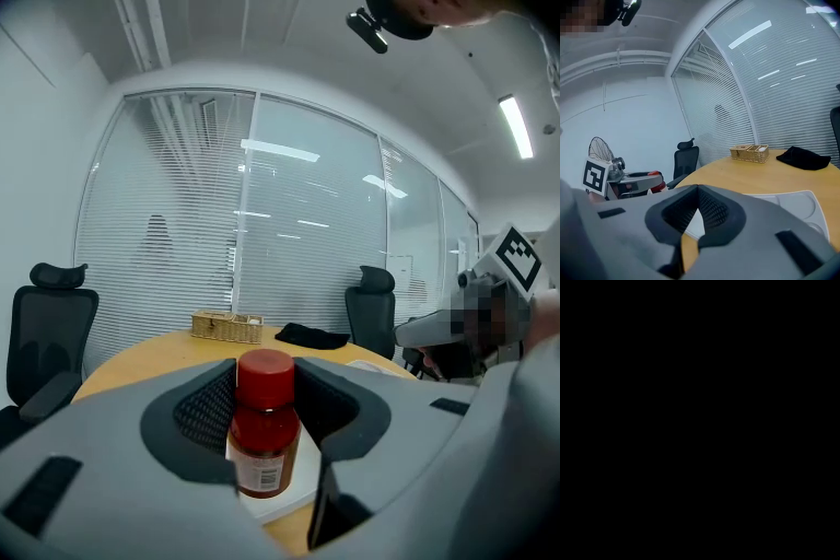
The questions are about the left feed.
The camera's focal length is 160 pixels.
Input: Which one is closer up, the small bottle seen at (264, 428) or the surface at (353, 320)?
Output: the small bottle seen at (264, 428)
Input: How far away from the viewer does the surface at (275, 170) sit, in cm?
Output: roughly 89.0 cm
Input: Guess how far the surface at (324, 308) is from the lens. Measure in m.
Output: roughly 1.018 m
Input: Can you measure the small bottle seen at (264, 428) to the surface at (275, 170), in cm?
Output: roughly 110.8 cm
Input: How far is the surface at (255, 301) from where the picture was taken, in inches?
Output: roughly 35.3 in
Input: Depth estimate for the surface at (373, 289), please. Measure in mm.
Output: roughly 990 mm
